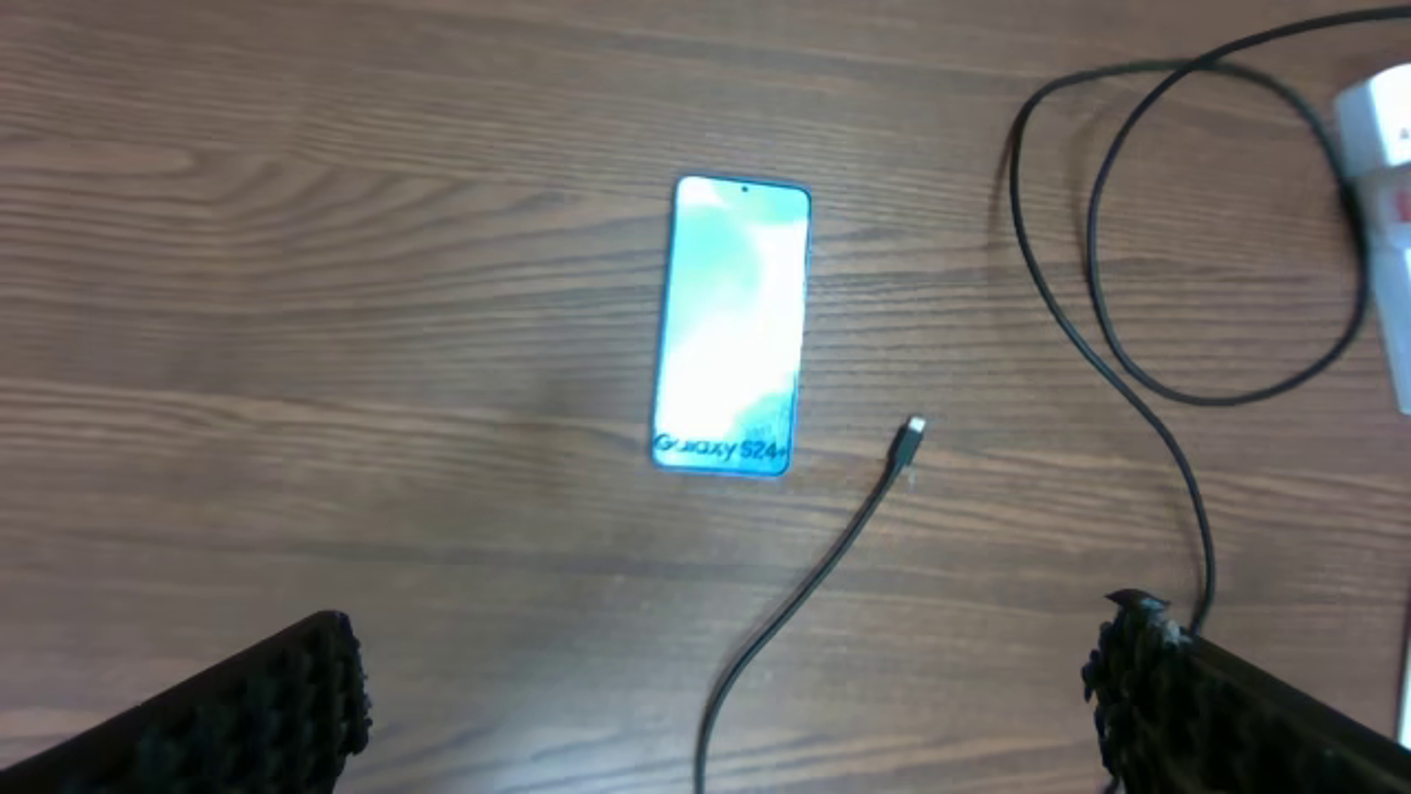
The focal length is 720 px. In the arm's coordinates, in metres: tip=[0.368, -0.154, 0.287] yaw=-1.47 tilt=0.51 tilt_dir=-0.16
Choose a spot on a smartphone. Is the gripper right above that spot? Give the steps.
Smartphone: pixel (737, 263)
Where the gripper would land: (627, 480)
Gap right in the image ≈ 0.057 m
Gap up in the image ≈ 0.117 m
Image right, in the arm's axes = (cos(yaw), sin(yaw)) = (cos(-1.47), sin(-1.47)) = (0.101, -0.995)
Image up, in the arm's axes = (-sin(yaw), cos(yaw)) = (0.995, 0.101)
Move = gap right × image right + gap up × image up = 0.057 × (0.101, -0.995) + 0.117 × (0.995, 0.101) = (0.122, -0.045) m
New position = tip + move = (0.368, -0.154) + (0.122, -0.045) = (0.490, -0.199) m
Length of the move = √(0.122² + (-0.045)²) = 0.130 m
Lined up (within 0.02 m)? 0.130 ≥ 0.02, so no
